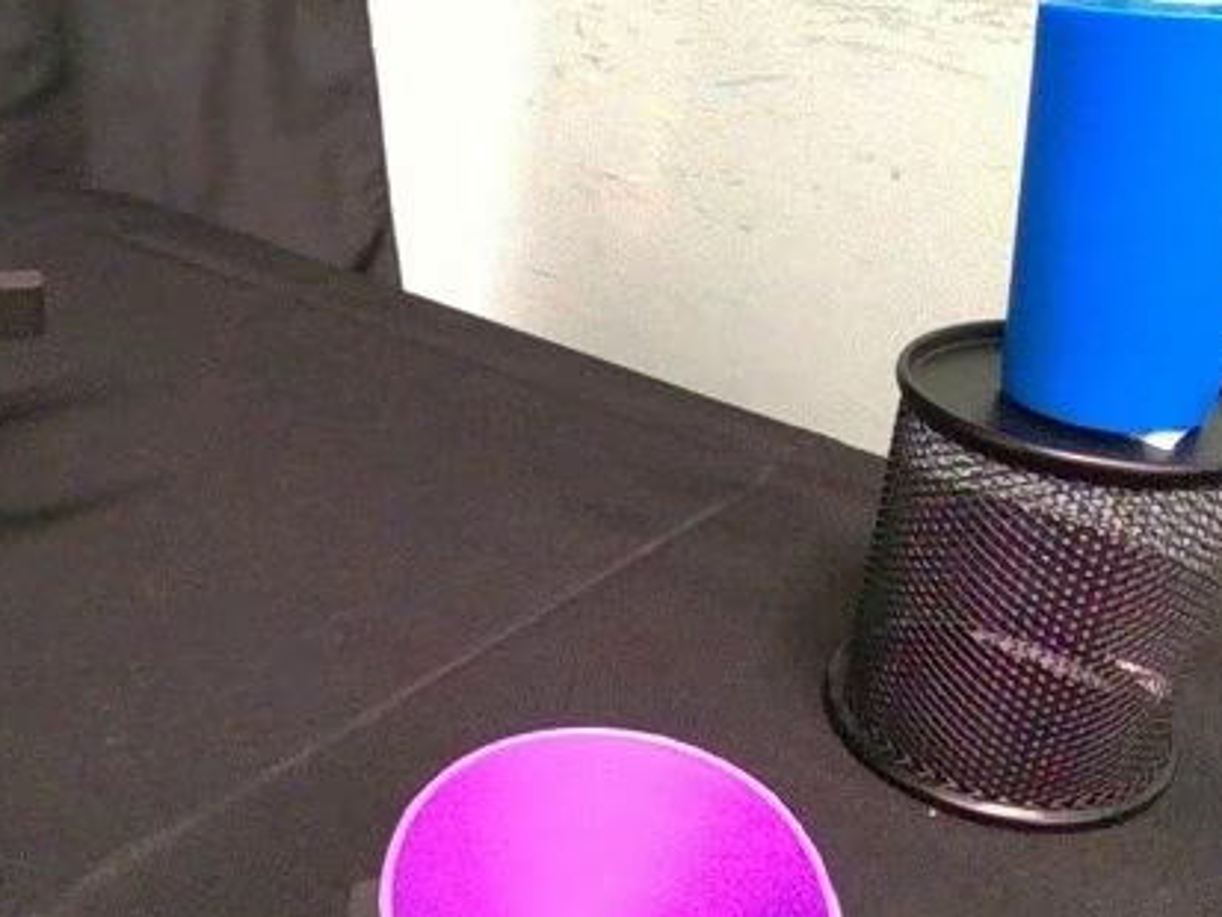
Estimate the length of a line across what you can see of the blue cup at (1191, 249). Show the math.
Real span ~ 8.4 cm
Endpoints: (1174, 429), (1216, 5)
Apparent span = sqrt((1216 - 1174)**2 + (429 - 5)**2) = 426 px
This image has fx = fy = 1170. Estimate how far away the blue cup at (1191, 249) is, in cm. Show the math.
Distance from the camera = focal length * real span / apparent span = 1170 * 8.4 / 426 = 23.1 cm
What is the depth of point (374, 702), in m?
0.316
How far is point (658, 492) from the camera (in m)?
0.427
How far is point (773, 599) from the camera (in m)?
0.366
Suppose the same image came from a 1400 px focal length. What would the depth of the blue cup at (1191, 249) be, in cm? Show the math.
Distance from the camera = focal length * real span / apparent span = 1400 * 8.4 / 426 = 27.6 cm
